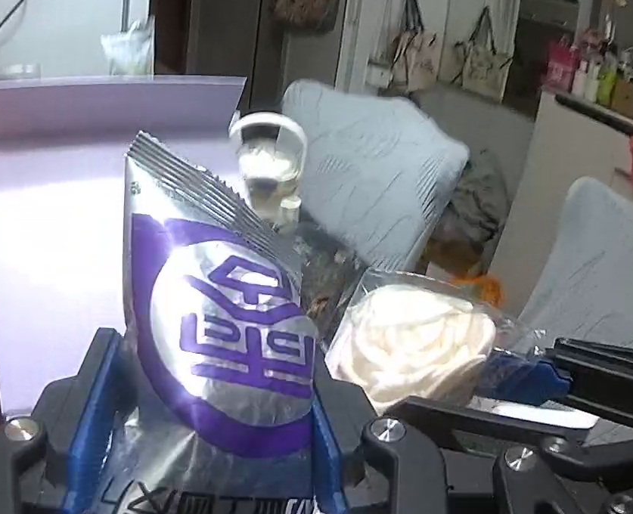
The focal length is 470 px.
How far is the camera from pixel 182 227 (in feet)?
0.316

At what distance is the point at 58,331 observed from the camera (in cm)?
28.6

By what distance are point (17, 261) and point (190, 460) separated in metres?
0.290

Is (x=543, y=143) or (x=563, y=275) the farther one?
(x=543, y=143)

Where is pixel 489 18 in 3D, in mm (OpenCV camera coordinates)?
(1073, -1299, 2286)

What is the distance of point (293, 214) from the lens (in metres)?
0.529

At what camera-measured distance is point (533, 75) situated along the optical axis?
93.23 inches

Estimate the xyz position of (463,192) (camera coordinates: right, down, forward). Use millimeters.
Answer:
(707, -286, 2105)

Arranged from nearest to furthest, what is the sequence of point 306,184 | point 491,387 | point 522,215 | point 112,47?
1. point 491,387
2. point 112,47
3. point 306,184
4. point 522,215

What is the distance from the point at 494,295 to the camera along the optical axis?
1595mm

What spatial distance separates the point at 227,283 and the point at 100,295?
257 millimetres

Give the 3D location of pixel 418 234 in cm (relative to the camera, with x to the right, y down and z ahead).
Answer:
(14.5, -2.9, 64.6)

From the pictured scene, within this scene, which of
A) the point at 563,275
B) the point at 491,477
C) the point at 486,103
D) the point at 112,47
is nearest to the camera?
the point at 491,477

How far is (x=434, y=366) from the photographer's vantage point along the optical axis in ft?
0.465

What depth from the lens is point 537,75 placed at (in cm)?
235.2

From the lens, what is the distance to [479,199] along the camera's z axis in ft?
6.793

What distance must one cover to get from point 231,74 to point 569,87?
2.518 meters

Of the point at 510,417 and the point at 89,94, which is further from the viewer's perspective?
the point at 89,94

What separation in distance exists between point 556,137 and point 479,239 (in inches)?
23.54

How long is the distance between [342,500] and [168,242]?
0.061 meters

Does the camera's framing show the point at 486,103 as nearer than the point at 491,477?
No

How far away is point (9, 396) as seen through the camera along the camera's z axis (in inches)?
9.99

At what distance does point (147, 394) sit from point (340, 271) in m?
0.382
